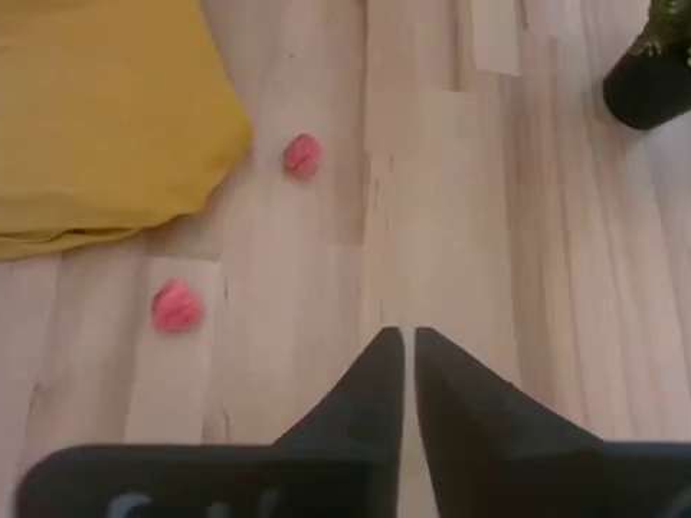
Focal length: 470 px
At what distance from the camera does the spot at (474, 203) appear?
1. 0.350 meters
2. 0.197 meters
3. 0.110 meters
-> 1. 0.350 meters
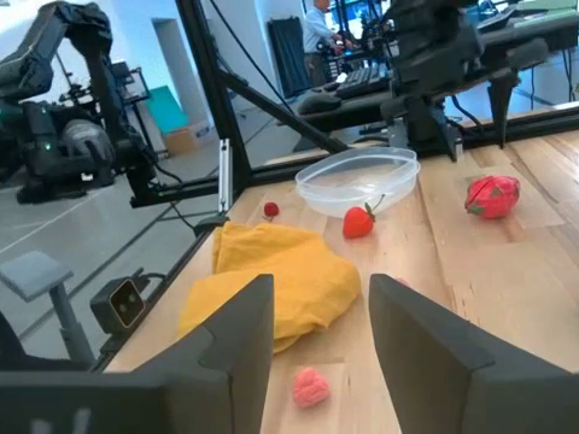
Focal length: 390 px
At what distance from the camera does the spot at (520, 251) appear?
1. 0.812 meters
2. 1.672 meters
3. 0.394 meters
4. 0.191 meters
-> 3. 0.394 meters
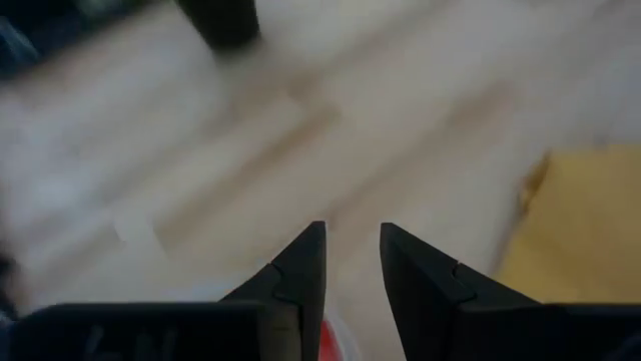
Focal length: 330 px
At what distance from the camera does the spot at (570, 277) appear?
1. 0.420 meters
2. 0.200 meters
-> 2. 0.200 meters
